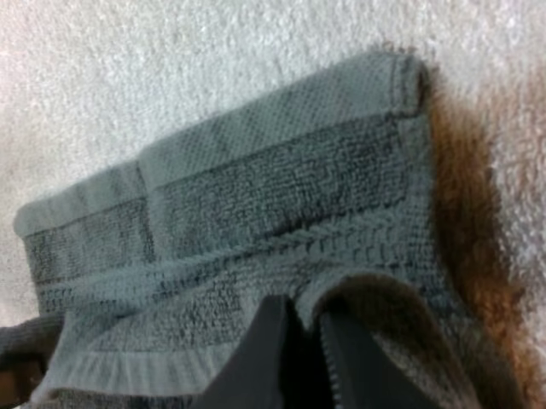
Relative to the camera, point (60,148) sits at a depth of 26 centimeters.
From the lens, point (51,89) is about 26 centimeters away.
Between point (15,126) and point (434,109), the object deeper in the scene is point (15,126).
Of point (386,201) and point (159,92), the one with the larger depth is point (159,92).
The scene depth at point (344,206) is 13 centimeters.
The Euclidean distance from point (434,109) to point (159,92) measures 12 centimeters.
